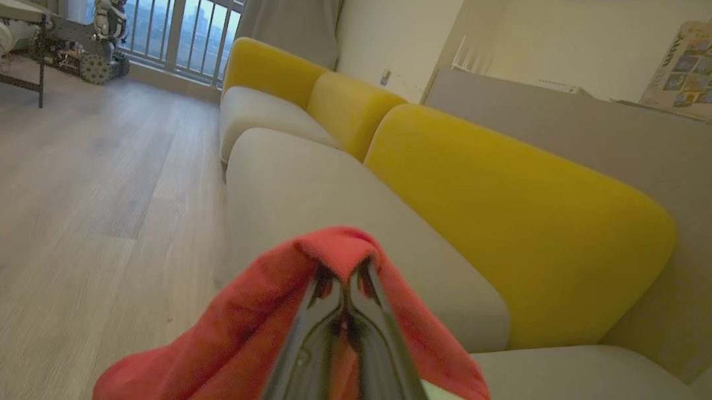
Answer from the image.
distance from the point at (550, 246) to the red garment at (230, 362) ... 795 mm.
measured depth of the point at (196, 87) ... 3026 mm.
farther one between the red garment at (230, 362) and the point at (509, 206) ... The point at (509, 206).
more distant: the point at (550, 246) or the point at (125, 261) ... The point at (125, 261).
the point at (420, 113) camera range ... 1347 mm.
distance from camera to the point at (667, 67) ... 1016 mm.
